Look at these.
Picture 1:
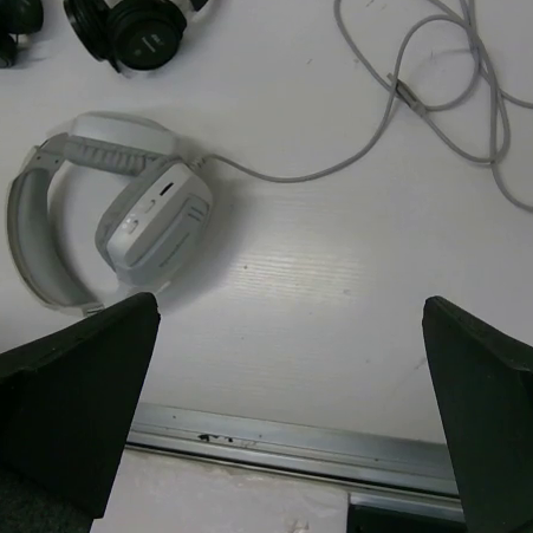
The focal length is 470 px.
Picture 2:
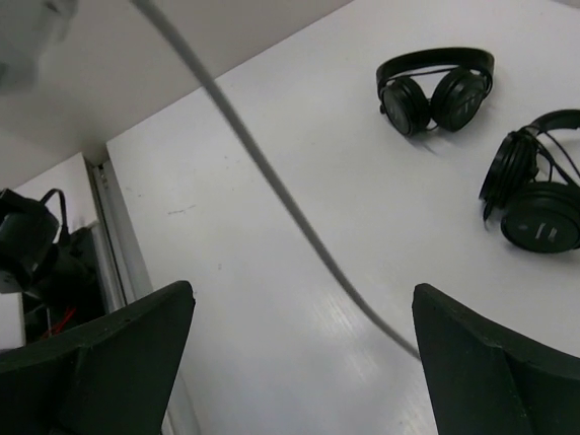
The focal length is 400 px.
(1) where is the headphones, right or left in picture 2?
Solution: right
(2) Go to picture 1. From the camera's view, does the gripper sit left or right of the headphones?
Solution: right
